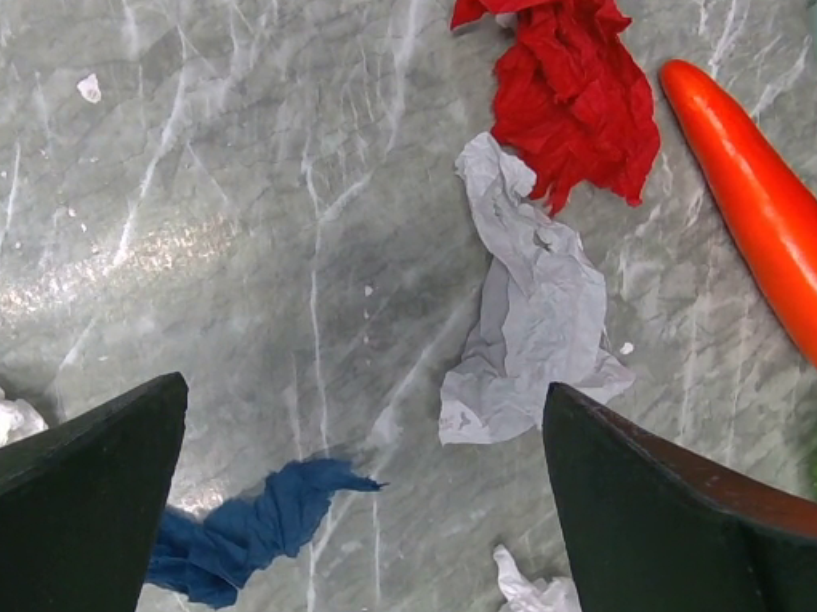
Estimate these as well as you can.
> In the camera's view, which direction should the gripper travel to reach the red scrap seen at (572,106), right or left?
Right.
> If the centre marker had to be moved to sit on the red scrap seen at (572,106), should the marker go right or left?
Right.
